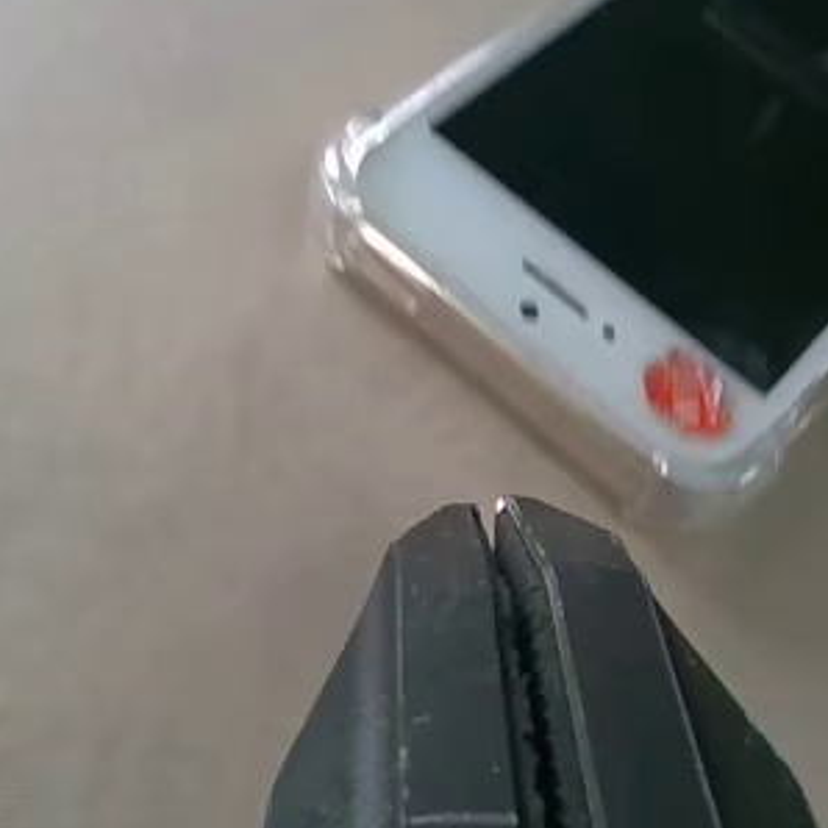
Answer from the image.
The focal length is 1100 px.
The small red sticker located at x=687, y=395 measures 1.1 cm across.
